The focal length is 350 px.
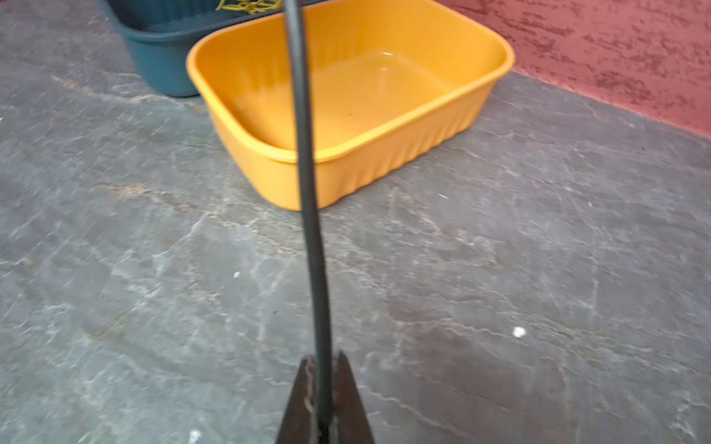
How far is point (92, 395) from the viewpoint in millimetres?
175

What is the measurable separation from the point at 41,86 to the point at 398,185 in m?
0.350

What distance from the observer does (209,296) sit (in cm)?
21.1

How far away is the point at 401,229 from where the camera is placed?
0.845 ft

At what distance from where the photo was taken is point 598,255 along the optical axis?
26.6cm

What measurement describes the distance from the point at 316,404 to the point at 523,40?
17.32 inches

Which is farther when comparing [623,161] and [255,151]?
[623,161]

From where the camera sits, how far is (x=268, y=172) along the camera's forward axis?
0.212m

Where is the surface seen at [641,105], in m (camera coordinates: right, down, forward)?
(0.295, -0.116, 0.393)

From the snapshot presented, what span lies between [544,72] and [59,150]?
0.493 meters

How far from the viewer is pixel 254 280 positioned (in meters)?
0.221

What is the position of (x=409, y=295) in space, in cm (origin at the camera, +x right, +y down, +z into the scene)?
(3.2, 4.1, 23.0)

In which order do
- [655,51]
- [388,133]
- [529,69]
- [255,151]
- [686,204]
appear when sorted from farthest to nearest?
[529,69], [655,51], [686,204], [388,133], [255,151]

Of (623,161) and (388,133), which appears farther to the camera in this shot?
(623,161)

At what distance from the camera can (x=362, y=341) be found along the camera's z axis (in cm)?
21.0

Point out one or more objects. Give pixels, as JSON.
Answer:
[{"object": "black cable", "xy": [302, 100]}]

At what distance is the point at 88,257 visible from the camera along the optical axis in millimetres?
213

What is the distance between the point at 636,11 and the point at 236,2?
0.423 m
